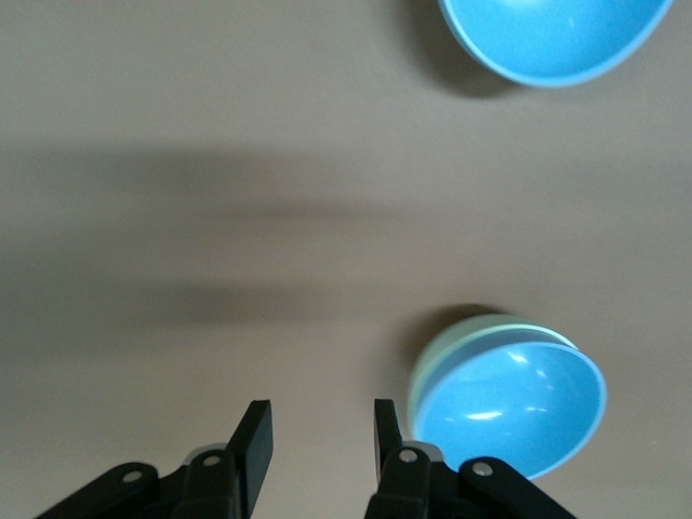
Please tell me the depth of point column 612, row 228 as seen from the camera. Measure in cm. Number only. 32.2
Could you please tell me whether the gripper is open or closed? It is open
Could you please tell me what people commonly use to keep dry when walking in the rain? An umbrella
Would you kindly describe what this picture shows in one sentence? A black two-fingered gripper is above a plain greyish surface, with a blue bowl nested in a pale green one near its right finger and another blue bowl partly in view at the top.
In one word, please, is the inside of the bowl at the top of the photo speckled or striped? Speckled
